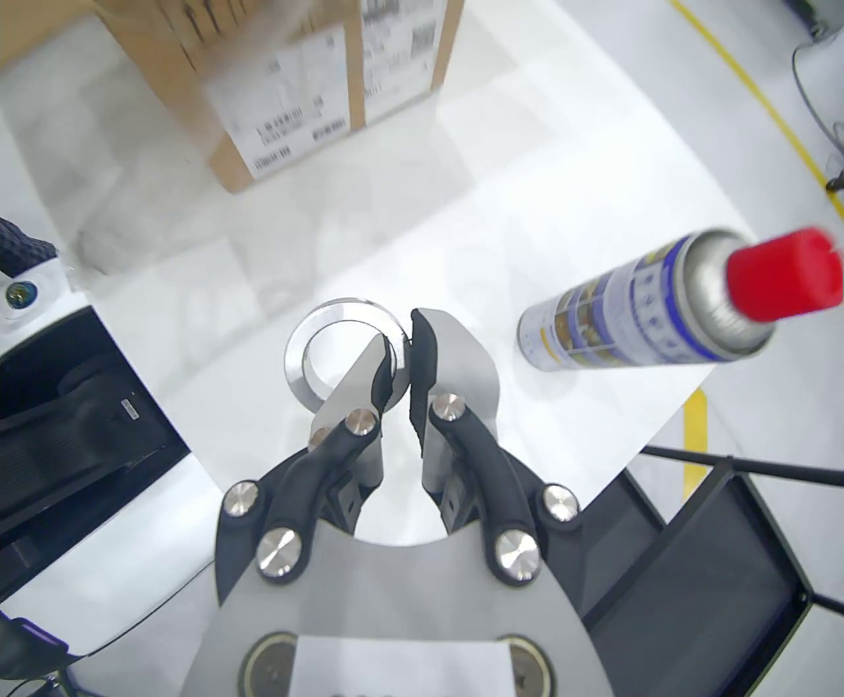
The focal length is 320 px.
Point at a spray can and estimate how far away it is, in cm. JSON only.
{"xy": [704, 298], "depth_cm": 12.6}
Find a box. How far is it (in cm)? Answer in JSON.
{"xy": [268, 83], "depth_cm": 20.2}
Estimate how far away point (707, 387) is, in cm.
96.9
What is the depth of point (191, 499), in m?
0.460
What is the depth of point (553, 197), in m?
0.306
